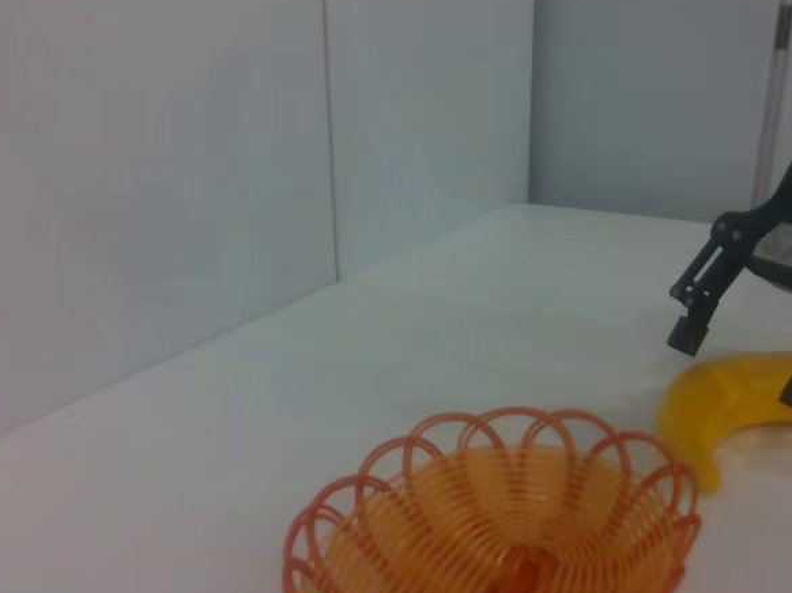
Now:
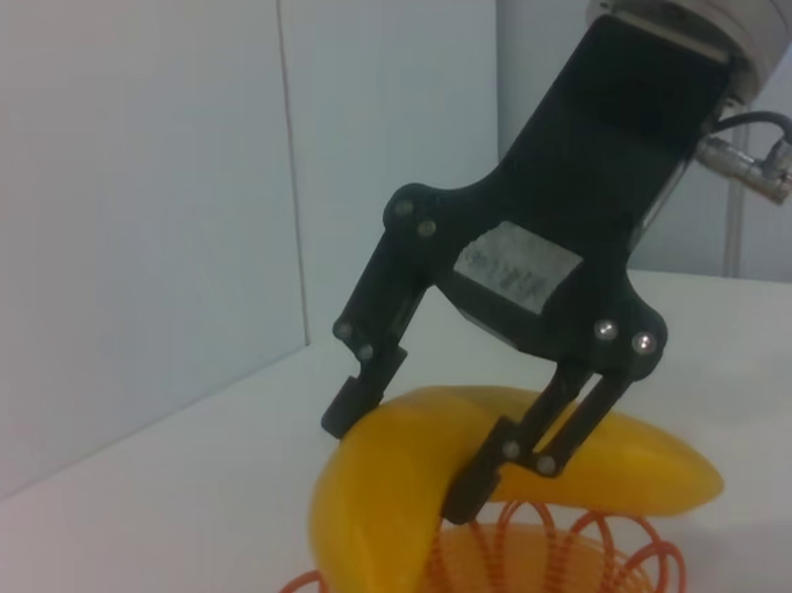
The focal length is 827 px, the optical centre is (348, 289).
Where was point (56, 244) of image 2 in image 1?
[103, 171]
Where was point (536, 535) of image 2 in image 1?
[558, 455]
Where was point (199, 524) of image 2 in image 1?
[237, 439]
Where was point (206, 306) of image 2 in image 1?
[242, 238]
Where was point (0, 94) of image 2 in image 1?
[53, 22]
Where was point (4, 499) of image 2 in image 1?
[53, 412]
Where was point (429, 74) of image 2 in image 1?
[465, 13]
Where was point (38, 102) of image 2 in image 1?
[89, 31]
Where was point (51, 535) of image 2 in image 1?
[99, 444]
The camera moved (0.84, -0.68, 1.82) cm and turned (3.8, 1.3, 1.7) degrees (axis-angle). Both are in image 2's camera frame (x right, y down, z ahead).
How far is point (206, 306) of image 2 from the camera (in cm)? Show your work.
In image 1: (242, 238)
Lens distortion: small
With the camera's turn undone = (242, 238) rotated by (-3.8, -1.3, -1.7) degrees = (222, 296)
Disparity in x = 222 - 206 = 16 px
Pixels from centre = 222 - 348 = -126 px
Depth = (focal length * move right - pixels from centre * move ahead) / disparity = (827 * 0.84 - (-126) * 1.82) / 16 = (694.68 - (-229.32)) / 16 = 924 / 16 = 57.8 cm
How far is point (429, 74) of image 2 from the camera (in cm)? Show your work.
In image 1: (465, 13)
Lens distortion: small
With the camera's turn undone = (465, 13) rotated by (-3.8, -1.3, -1.7) degrees = (437, 70)
Disparity in x = 437 - 429 = 8 px, too small to triangulate
Estimated depth ~ 78.7 cm
